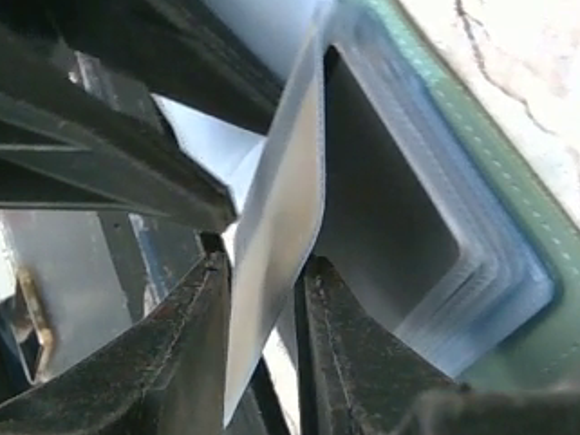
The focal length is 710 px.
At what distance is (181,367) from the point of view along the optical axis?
0.098 metres

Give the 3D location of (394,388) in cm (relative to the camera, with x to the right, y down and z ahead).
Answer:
(1.2, 1.9, 8.1)

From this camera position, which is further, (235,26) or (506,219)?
(235,26)

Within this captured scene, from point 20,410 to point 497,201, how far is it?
3.54 inches

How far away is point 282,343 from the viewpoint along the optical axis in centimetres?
23.8

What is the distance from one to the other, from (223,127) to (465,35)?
9.9cm

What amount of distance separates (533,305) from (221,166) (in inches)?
4.78

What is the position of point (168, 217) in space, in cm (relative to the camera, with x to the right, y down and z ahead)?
(-2.9, 0.0, 17.3)

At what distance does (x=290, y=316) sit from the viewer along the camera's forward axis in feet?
0.743

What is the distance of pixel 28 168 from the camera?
18.3cm

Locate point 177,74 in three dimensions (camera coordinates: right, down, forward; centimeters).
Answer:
(-3.0, -3.8, 18.7)

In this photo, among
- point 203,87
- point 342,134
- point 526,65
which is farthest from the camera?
point 203,87

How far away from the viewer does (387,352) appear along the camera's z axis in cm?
9.4

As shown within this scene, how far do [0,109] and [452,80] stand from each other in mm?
99

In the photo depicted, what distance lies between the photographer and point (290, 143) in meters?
0.156

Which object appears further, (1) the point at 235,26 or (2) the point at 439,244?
(1) the point at 235,26

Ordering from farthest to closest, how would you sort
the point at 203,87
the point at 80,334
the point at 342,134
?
the point at 80,334
the point at 203,87
the point at 342,134

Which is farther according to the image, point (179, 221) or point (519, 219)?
point (179, 221)

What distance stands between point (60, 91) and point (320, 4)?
59 mm

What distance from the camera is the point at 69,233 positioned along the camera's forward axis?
1.548 ft

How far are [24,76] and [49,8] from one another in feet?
0.194

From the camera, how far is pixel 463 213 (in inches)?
5.09

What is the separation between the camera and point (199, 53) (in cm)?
17.4
